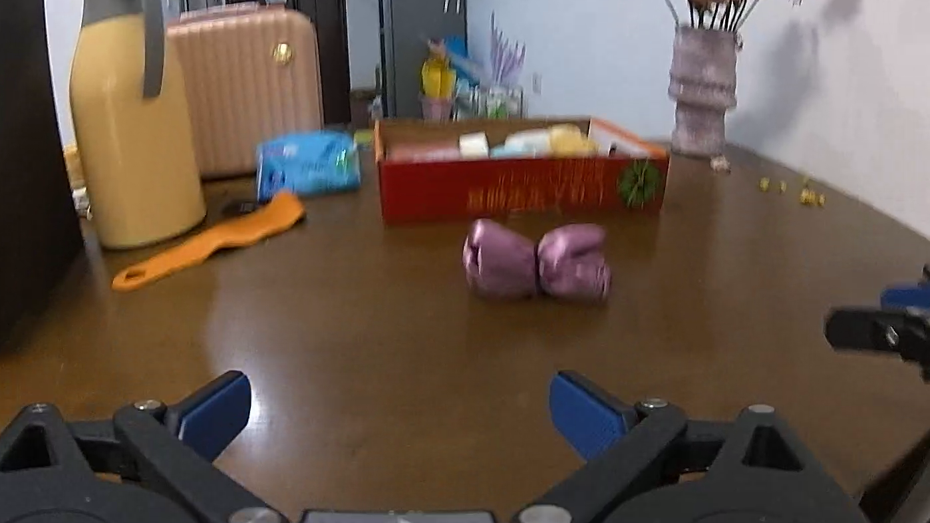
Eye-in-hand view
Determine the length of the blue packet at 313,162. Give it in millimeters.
127 millimetres
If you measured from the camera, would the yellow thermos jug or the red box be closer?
the yellow thermos jug
